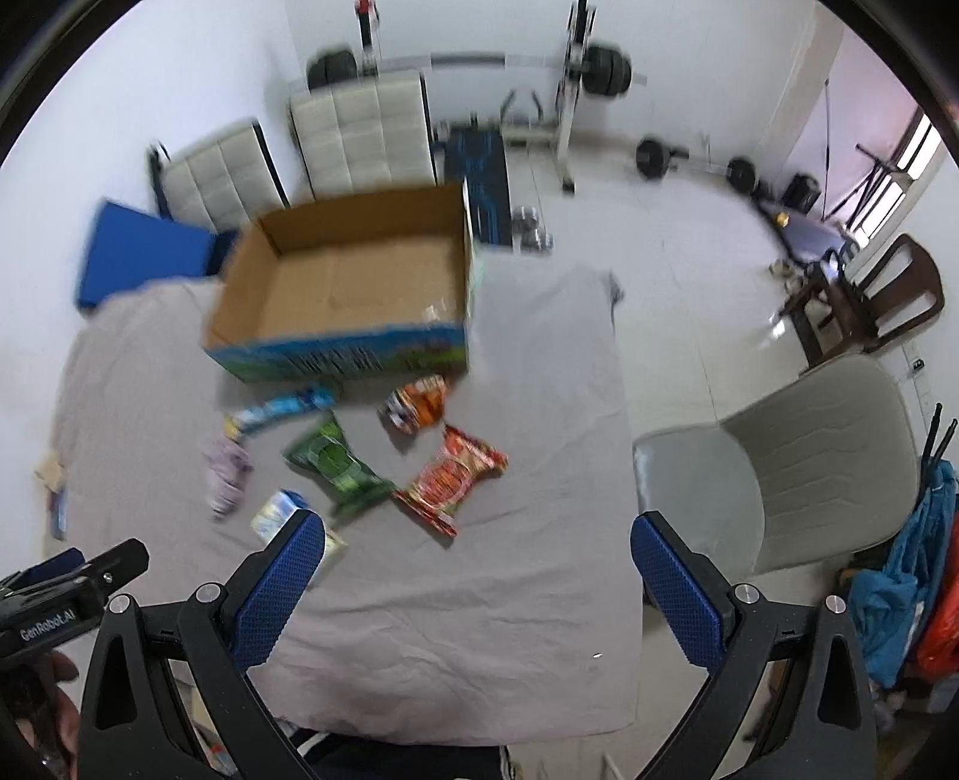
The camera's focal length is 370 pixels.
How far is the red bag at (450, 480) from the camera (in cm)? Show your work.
True size ≈ 10.3 cm
Opposite edges: (422, 518), (481, 440)
Apparent size = √((481 − 422)² + (518 − 440)²) = 98 px
Depth = focal length × true size / apparent size = 370 × 10.3 / 98 = 38.9 cm
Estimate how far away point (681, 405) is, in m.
1.17
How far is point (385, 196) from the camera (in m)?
0.43
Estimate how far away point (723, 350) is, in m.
1.27
